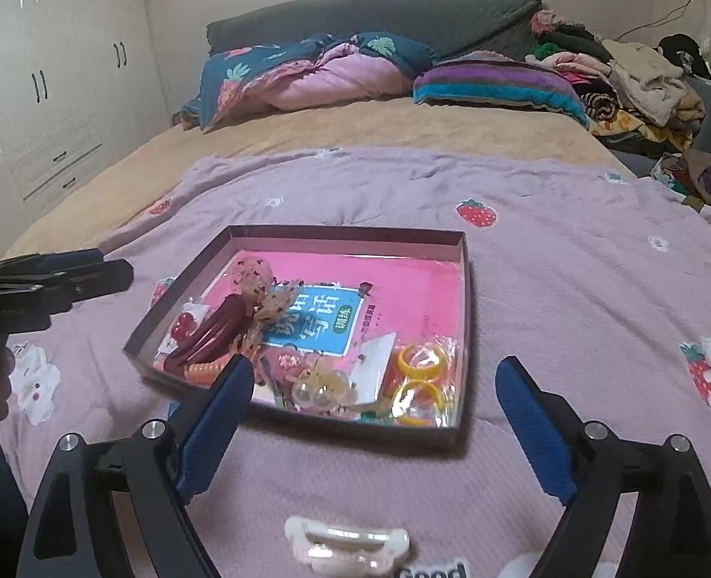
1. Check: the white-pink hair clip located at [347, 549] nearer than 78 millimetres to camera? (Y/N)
N.
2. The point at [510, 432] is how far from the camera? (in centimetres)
The camera is 20.8 centimetres from the point at [510, 432].
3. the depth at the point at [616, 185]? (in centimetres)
The point at [616, 185] sits about 45.2 centimetres away.
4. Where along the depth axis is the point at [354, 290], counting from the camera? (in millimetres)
It's about 349 millimetres away.
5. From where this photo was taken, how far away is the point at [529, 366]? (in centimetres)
The camera is 24.5 centimetres from the point at [529, 366].
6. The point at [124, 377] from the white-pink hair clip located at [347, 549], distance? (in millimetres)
They're about 280 millimetres apart.
